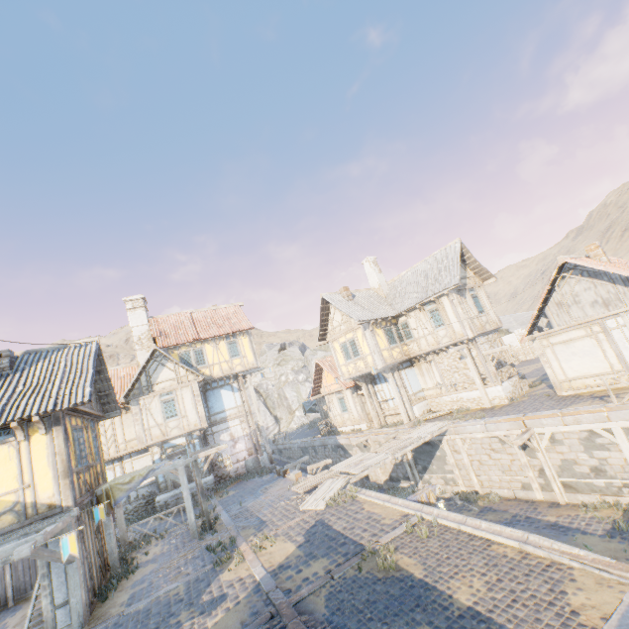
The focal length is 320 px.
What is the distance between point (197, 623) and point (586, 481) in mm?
13980

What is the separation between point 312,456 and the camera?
27113 mm

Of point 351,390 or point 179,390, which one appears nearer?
point 179,390

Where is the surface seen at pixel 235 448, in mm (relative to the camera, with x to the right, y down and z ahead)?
(-5541, 9405, 22147)

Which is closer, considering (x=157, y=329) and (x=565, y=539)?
(x=565, y=539)

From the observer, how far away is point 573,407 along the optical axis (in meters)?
13.1

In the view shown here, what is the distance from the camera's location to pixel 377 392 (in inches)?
910

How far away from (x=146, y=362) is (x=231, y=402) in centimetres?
642

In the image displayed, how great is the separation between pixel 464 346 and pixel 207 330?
1770cm

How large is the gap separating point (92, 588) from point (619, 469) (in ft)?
58.7

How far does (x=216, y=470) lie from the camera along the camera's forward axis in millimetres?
21204

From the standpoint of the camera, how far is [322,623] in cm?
578

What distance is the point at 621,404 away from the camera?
11.1 meters

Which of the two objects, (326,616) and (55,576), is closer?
(326,616)

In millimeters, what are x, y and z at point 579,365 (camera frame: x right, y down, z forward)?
(12331, 2375, 14726)

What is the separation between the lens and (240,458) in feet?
72.3

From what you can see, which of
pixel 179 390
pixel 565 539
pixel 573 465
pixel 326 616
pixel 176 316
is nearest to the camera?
pixel 326 616

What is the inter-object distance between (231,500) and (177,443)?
5.99 metres

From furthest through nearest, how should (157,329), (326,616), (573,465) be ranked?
(157,329)
(573,465)
(326,616)

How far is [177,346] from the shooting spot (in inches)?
880

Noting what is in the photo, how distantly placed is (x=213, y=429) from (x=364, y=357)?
38.0ft

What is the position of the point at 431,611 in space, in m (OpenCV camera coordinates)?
(1.94, 4.94, 5.24)

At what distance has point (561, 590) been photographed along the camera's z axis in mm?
4822
